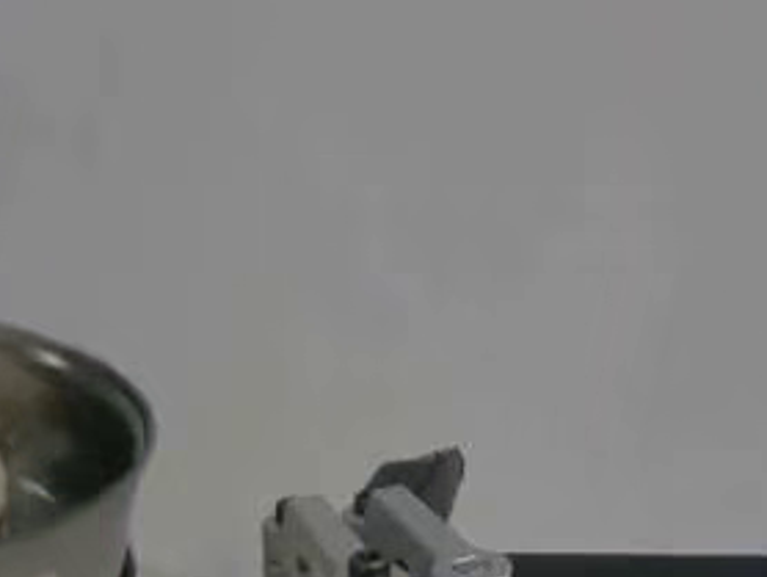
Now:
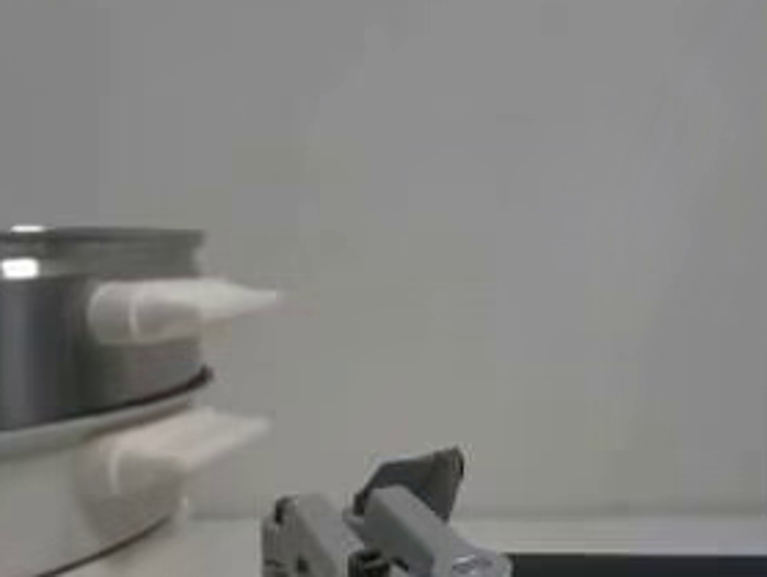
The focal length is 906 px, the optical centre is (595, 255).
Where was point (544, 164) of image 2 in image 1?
[720, 348]
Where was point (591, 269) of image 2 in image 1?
[749, 505]
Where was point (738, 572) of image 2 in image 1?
on the gripper
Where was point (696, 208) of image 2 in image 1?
out of view
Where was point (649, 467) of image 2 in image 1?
out of view
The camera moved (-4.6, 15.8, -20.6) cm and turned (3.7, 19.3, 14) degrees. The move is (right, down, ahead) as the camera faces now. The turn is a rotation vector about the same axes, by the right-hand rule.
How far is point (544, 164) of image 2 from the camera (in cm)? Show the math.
In image 1: (720, 348)
Lens distortion: small
With the camera's turn undone = (720, 348) rotated by (-3.7, -19.3, -14) degrees = (441, 413)
Shift in y = 413 − 164 = 249 px
Pixels from centre = 413 − 255 = 158 px
Depth = (focal length × move down − pixels from centre × move ahead) / shift = (906 × 15.8 − 158 × (-20.6)) / 249 = (14314.8 − (-3254.8)) / 249 = 17569.6 / 249 = 70.6 cm
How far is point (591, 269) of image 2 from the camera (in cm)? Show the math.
In image 1: (749, 505)
Lens distortion: small
With the camera's turn undone = (749, 505) rotated by (-3.7, -19.3, -14) degrees = (508, 558)
Shift in y = 558 − 269 = 289 px
Pixels from centre = 558 − 255 = 303 px
Depth = (focal length × move down − pixels from centre × move ahead) / shift = (906 × 15.8 − 303 × (-20.6)) / 289 = (14314.8 − (-6241.8)) / 289 = 20556.6 / 289 = 71.1 cm
